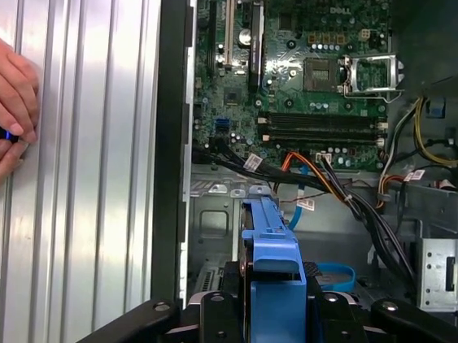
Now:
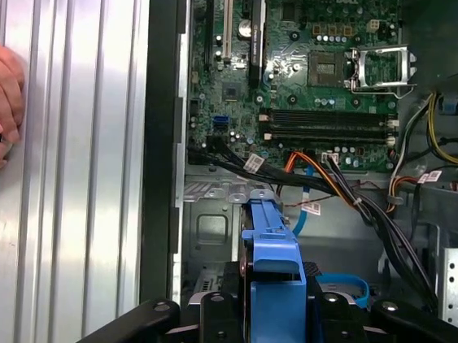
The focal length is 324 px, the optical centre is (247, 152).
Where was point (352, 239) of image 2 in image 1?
[343, 233]
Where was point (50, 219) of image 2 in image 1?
[63, 214]
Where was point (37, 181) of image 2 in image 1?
[51, 179]
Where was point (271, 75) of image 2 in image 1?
[269, 81]
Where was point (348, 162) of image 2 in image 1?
[341, 162]
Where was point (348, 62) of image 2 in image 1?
[341, 69]
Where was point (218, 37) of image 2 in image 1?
[220, 46]
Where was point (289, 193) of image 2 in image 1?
[285, 190]
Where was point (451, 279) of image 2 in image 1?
[429, 266]
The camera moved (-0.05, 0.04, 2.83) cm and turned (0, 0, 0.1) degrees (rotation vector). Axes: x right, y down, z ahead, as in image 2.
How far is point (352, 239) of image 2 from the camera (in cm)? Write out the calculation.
Match in image 1: (343, 233)
Lens distortion: small
Corrected for the turn = (343, 233) rotated by (0, 0, -0.1) degrees = (343, 233)
Shift in x = 343 - 352 = -9 px, too small to triangulate
Depth by eye ~ 39.8 cm
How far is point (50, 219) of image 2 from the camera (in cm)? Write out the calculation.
Match in image 1: (63, 214)
Lens distortion: small
Corrected for the turn = (63, 214) rotated by (0, 0, -0.1) degrees = (63, 214)
Shift in x = 63 - 50 = 13 px
Pixels from centre = 63 - 247 = -184 px
Depth = (focal length * move right - pixels from centre * move ahead) / shift = (324 * (-0.05) - (-184) * 2.83) / 13 = (-16.2 - (-520.72)) / 13 = 504.52 / 13 = 38.8 cm
